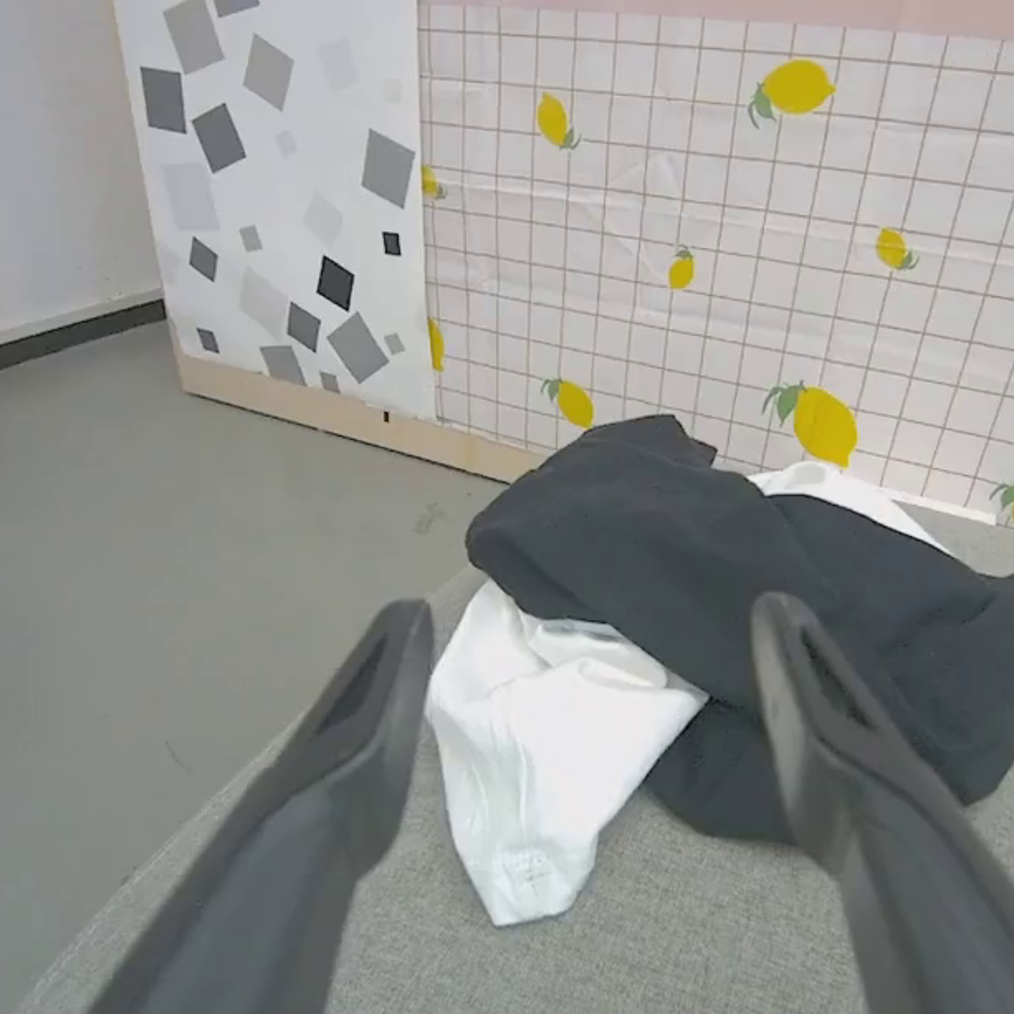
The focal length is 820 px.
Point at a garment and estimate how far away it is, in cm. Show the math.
Location: (632, 540)
Endpoints: (668, 807), (807, 497)
Span in pixels = √((807 − 668)² + (807 − 497)²) = 340 px
Physical span ≈ 12.2 cm
Depth = focal length × physical span ÷ span in pixels = 820 × 12.2 ÷ 340 = 29.4 cm
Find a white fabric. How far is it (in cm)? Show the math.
Location: (558, 705)
Endpoints: (457, 851), (605, 625)
Span in pixels = √((605 − 457)² + (851 − 625)²) = 270 px
Physical span ≈ 9.8 cm
Depth = focal length × physical span ÷ span in pixels = 820 × 9.8 ÷ 270 = 29.8 cm
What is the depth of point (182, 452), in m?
1.371
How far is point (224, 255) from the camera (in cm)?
129.8
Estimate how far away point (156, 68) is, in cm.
117.9
